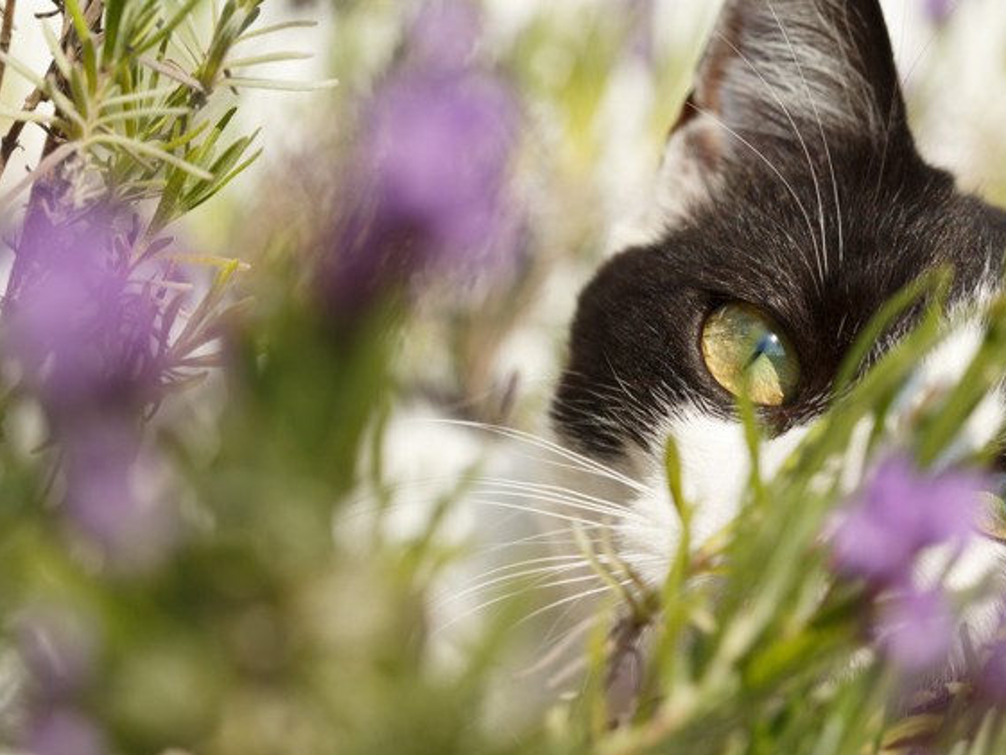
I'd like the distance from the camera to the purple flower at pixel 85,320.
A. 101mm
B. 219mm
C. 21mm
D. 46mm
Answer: B.
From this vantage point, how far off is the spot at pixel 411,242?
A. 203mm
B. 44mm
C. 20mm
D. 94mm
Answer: A.
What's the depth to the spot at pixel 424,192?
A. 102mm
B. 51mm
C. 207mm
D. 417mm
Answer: C.
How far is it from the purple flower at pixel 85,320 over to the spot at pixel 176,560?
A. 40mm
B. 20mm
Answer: A.
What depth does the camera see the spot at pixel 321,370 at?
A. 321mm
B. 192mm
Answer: B.
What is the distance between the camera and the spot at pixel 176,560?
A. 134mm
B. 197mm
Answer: B.
